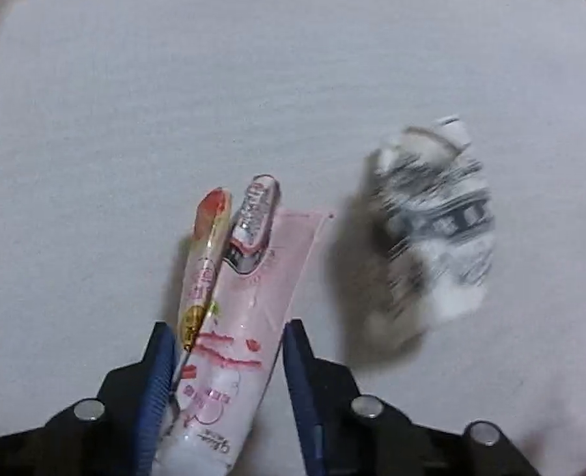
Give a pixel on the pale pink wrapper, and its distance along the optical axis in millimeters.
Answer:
(233, 345), 112 millimeters

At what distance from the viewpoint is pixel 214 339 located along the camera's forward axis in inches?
4.41

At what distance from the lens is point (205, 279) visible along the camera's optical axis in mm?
122

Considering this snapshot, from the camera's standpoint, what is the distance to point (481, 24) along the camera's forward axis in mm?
223

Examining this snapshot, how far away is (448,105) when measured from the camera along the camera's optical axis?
0.19 m

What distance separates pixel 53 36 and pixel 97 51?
4.2cm

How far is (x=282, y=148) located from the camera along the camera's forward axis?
0.18 meters

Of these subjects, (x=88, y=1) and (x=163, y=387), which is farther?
(x=88, y=1)

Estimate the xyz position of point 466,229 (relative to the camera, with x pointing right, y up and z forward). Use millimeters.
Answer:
(64, 3, 136)

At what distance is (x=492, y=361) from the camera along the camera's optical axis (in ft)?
0.50

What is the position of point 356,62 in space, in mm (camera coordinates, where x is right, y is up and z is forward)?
(36, 93, 197)

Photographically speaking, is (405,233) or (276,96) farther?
(276,96)

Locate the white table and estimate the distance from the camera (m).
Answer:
(298, 71), 0.191 m

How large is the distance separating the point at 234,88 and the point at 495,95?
0.15 meters

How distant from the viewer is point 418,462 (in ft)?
0.21

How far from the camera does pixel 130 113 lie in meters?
0.18

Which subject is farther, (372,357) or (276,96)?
(276,96)

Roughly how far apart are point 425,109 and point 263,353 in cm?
14.7
